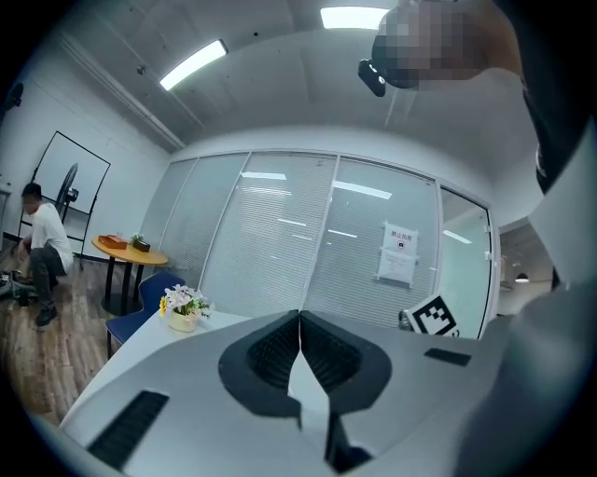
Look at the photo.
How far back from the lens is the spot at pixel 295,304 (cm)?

110.3 centimetres.

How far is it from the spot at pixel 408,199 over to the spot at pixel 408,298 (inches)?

34.1 inches.

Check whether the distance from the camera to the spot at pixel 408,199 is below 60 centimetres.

No.

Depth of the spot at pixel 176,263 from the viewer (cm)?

151.3 centimetres.

